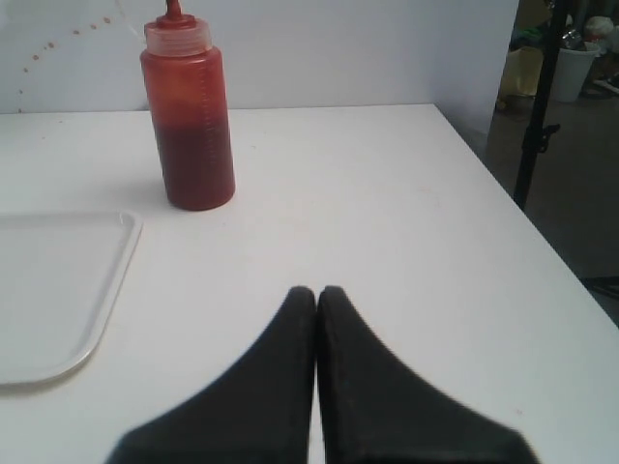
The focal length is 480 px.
Find the depth of point (468, 299).

About 39 centimeters

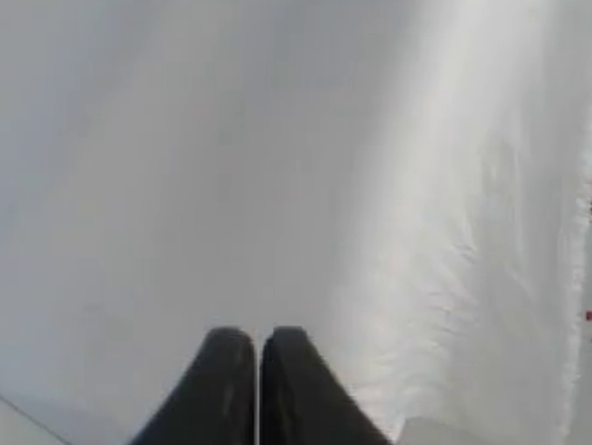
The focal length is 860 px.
Find the depth of point (501, 296).

About 45 centimeters

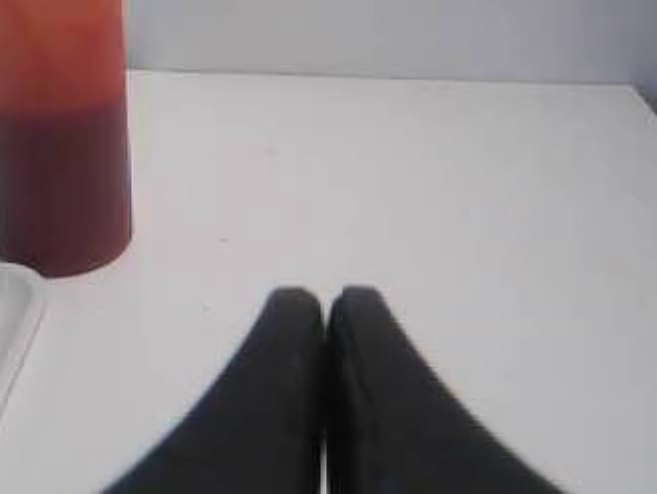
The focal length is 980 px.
Find the depth of point (578, 178).

About 64 centimeters

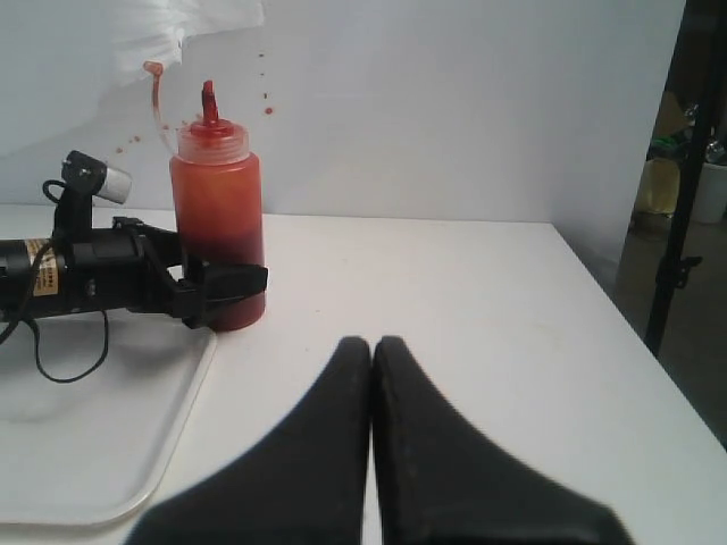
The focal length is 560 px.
Find the depth of point (358, 192).

About 76 centimeters

